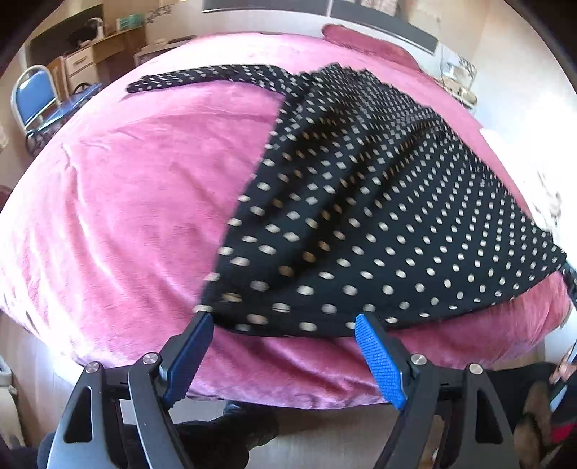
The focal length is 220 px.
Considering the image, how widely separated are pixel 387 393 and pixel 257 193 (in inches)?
6.10

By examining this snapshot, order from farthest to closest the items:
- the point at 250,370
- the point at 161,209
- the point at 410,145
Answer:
1. the point at 410,145
2. the point at 161,209
3. the point at 250,370

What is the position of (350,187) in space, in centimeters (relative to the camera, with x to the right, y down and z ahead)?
(5.9, -5.8, 19.0)

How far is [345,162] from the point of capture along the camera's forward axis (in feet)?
0.662

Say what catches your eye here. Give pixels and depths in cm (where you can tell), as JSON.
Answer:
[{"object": "blue chair", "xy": [34, 97]}, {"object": "pink pillow", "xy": [364, 41]}, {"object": "pink bed cover", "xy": [126, 216], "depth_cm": 15.9}, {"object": "wooden desk", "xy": [100, 47]}, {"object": "dark headboard", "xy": [382, 18]}]

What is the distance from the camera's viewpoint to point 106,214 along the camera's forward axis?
6.24 inches

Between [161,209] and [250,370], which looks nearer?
[250,370]

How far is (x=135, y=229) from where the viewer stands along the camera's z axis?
153 mm

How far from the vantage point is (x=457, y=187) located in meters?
0.235

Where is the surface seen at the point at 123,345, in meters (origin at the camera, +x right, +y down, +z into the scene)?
(-0.108, 0.063, 0.108)

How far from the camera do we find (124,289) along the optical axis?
5.03 inches

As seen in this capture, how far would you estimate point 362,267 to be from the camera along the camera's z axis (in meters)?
0.157

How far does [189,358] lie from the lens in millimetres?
77

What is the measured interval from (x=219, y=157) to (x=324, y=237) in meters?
0.135

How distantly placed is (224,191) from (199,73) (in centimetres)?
35.3

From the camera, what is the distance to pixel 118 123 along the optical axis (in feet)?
0.789

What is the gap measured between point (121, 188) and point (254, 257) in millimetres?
168

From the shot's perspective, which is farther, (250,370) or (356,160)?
(356,160)
